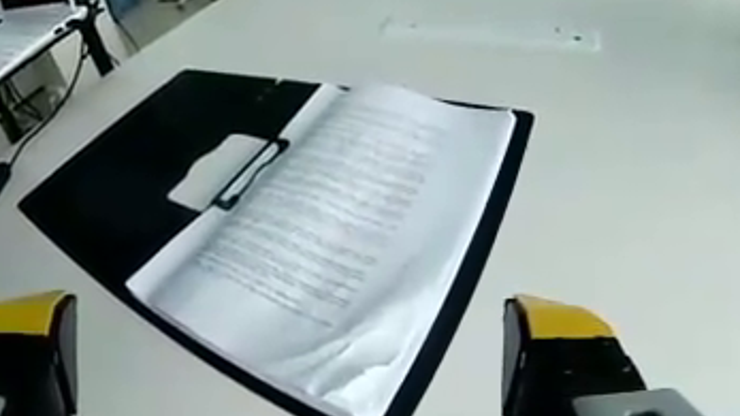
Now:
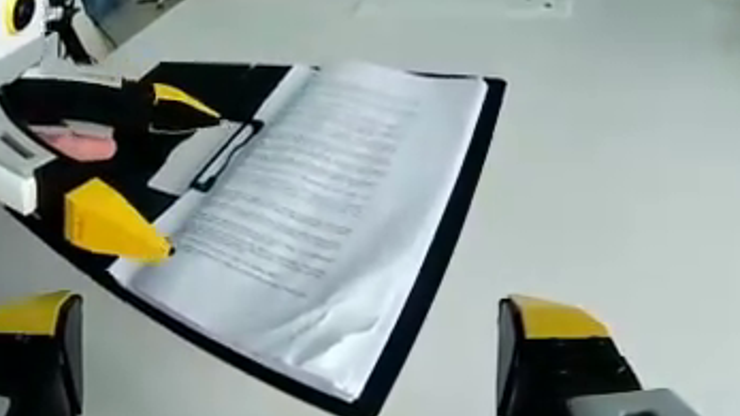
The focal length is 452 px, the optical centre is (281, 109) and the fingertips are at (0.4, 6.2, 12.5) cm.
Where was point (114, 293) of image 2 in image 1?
[131, 307]
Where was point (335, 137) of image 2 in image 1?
[363, 162]
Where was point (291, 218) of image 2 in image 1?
[316, 244]
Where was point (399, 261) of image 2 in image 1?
[423, 294]
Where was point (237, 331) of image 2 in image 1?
[258, 357]
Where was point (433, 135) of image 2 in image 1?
[462, 166]
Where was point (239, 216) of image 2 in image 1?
[263, 239]
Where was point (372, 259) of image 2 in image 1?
[397, 291]
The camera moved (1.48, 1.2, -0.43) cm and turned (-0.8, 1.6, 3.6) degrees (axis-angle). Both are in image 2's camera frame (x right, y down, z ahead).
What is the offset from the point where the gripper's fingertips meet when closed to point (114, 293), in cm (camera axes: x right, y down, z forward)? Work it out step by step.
Match in image 1: (131, 307)
Lens distortion: too large to triangulate
Estimated depth ≈ 31.3 cm
Right of the camera ≈ -13.0 cm
Down from the camera ≈ 14.3 cm
Offset = (right, down, depth) − fingertips = (-13.0, 14.3, 31.3) − (0.4, 6.2, 12.5) = (-13.4, 8.1, 18.8) cm
Is that point where the fingertips would close? no
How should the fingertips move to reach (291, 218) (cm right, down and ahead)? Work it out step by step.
Match in image 1: (316, 244)
Lens distortion: too large to triangulate
Estimated depth ≈ 31.8 cm
Right of the camera = (x − centre x) × depth ÷ focal length = (291 − 281) × 31.8 ÷ 452 = 0.7 cm
Down from the camera = (y − centre y) × depth ÷ focal length = (218 − 109) × 31.8 ÷ 452 = 7.7 cm
Offset = (right, down, depth) − fingertips = (0.7, 7.7, 31.8) − (0.4, 6.2, 12.5) = (0.3, 1.5, 19.3) cm
Is that point where the fingertips would close? no
